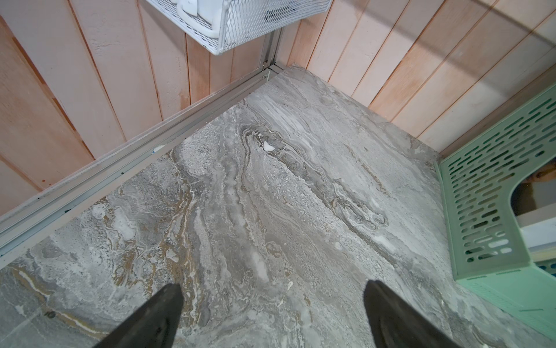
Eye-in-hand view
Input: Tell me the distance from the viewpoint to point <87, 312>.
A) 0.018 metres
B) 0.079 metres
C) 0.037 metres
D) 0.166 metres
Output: D) 0.166 metres
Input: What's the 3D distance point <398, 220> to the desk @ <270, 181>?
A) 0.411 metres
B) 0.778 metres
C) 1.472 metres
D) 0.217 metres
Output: D) 0.217 metres
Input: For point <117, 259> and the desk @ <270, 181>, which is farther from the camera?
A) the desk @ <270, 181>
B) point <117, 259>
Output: A) the desk @ <270, 181>
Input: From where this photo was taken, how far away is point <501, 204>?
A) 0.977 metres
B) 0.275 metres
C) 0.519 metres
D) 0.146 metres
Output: B) 0.275 metres
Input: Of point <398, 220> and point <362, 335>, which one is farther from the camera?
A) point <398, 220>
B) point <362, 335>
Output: A) point <398, 220>
